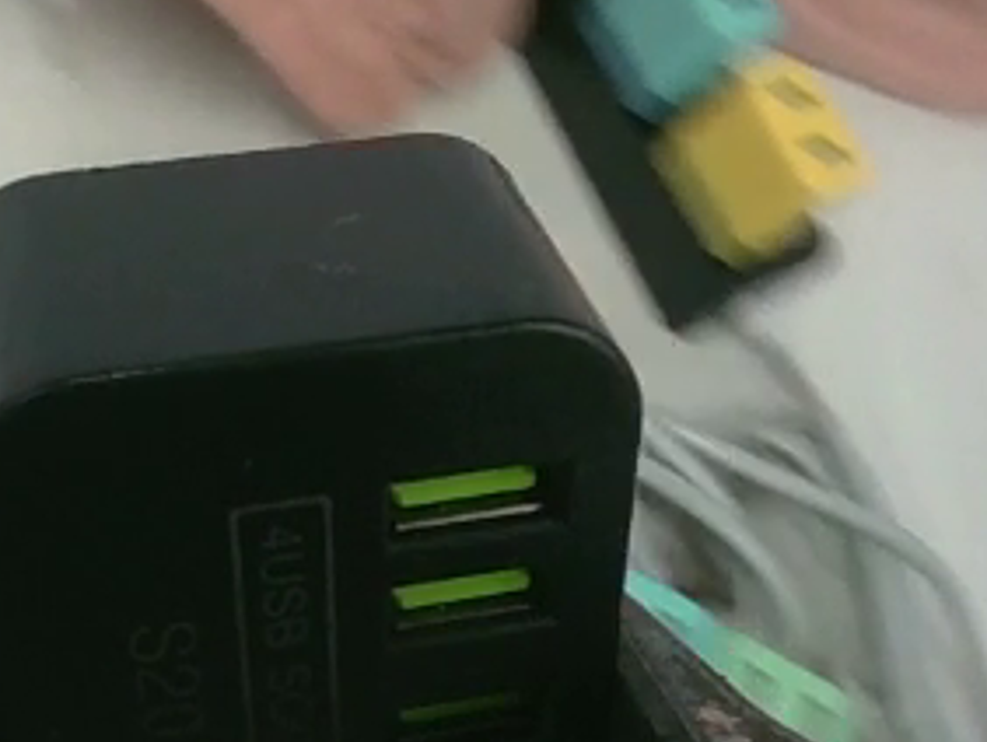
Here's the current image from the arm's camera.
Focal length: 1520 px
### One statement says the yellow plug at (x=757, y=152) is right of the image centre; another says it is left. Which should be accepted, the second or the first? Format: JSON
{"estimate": "the first"}

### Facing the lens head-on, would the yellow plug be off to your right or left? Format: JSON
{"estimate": "left"}

